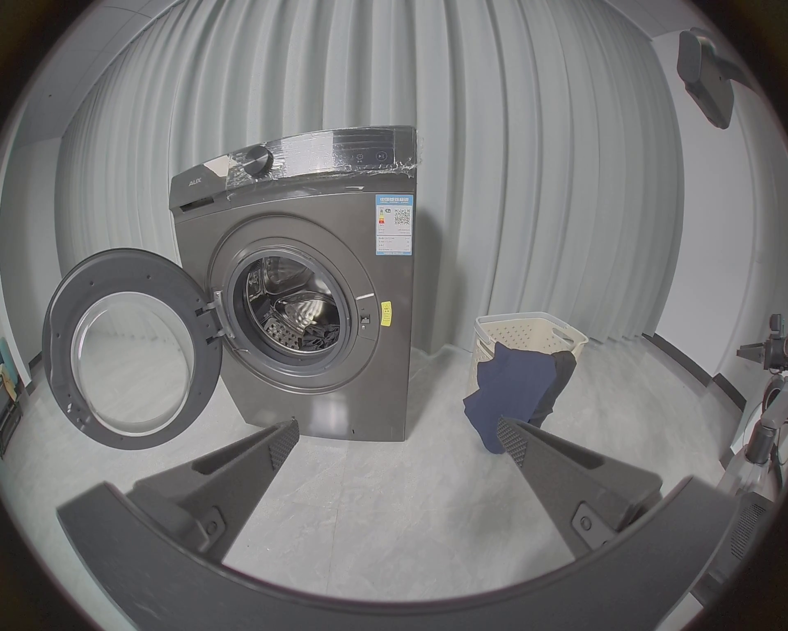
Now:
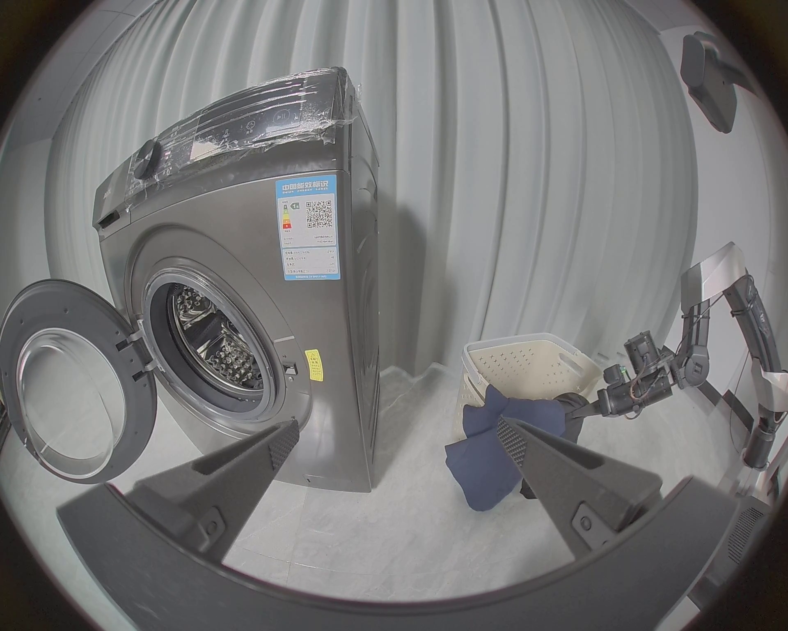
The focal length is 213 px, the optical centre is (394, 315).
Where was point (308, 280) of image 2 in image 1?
[391, 255]
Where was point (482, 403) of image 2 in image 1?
[491, 357]
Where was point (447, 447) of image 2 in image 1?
[465, 400]
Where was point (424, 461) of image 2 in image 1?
[445, 417]
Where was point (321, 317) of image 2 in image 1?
[396, 279]
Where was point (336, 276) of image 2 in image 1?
[409, 253]
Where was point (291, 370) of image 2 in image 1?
[365, 320]
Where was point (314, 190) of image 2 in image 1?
[400, 203]
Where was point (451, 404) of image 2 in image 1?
[463, 375]
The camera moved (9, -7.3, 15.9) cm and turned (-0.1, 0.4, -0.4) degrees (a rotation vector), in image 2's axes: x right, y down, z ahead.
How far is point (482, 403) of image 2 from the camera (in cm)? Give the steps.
Match in image 1: (491, 357)
Lens distortion: too large to triangulate
Estimated depth ~ 43.4 cm
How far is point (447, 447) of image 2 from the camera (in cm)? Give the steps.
Match in image 1: (465, 400)
Lens distortion: too large to triangulate
Estimated depth ~ 49.4 cm
